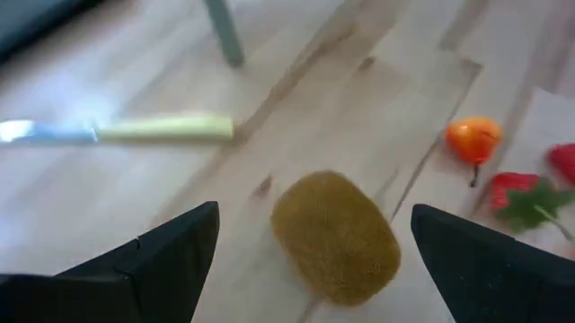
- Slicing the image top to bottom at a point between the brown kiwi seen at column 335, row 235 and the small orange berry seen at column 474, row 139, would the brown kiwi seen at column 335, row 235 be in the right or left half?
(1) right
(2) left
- (2)
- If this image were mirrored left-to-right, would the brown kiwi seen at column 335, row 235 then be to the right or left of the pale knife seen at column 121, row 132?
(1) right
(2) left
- (2)
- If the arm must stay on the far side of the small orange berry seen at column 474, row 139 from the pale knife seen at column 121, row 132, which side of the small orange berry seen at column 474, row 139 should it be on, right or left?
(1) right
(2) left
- (1)
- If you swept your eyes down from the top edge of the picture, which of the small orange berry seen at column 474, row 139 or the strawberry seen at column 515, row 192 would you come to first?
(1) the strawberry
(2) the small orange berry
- (2)
